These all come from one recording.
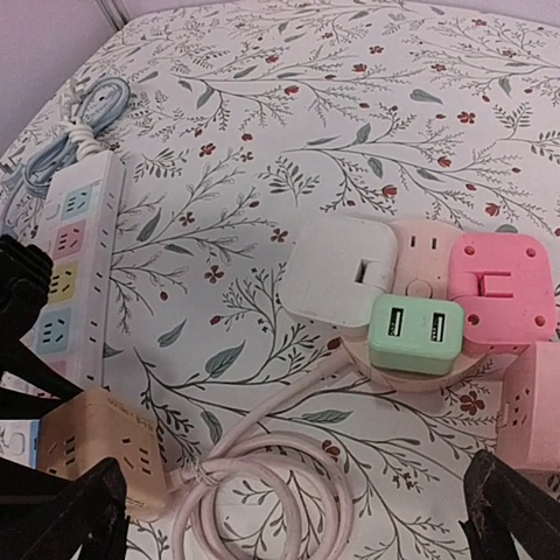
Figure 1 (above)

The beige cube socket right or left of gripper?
left
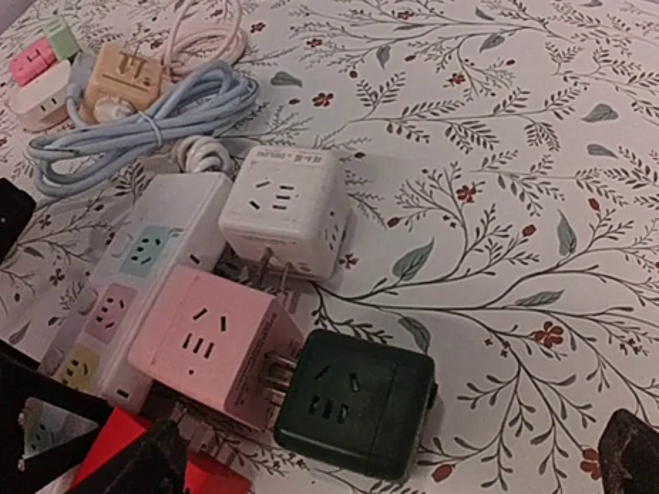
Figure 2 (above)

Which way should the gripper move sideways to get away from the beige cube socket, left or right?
right
